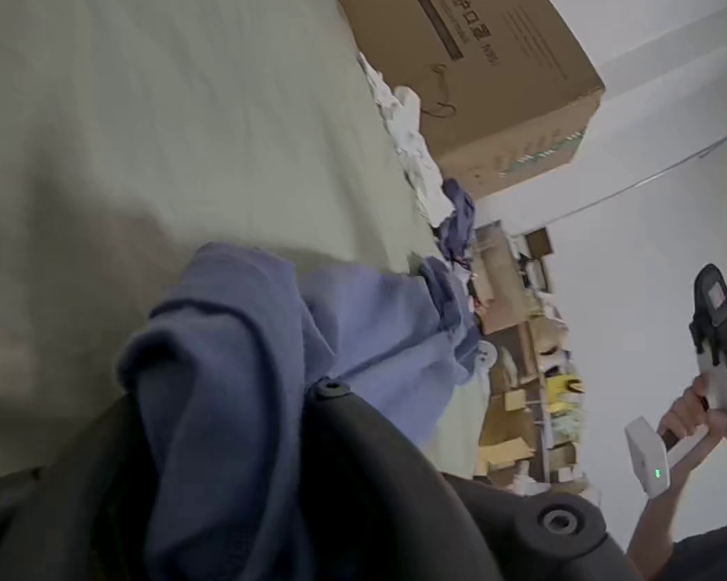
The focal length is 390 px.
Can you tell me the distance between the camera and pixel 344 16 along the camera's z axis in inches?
31.53

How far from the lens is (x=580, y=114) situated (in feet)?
2.514

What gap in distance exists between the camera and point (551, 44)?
2.340 feet

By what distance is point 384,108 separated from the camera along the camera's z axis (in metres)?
0.710

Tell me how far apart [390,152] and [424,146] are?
0.153m

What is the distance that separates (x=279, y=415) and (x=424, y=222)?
67.3 centimetres

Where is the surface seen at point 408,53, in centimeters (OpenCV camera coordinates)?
(13.5, -54.0, 81.7)

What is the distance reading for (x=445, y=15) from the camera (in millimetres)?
783

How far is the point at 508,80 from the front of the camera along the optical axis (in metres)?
0.753

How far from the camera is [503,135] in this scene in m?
0.774

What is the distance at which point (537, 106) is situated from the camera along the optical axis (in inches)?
29.03

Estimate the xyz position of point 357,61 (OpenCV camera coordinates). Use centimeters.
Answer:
(0.9, -44.7, 69.5)

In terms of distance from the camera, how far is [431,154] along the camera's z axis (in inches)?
32.03

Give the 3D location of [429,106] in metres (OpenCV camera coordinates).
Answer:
(0.164, -0.392, 0.809)

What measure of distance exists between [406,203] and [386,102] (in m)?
0.248
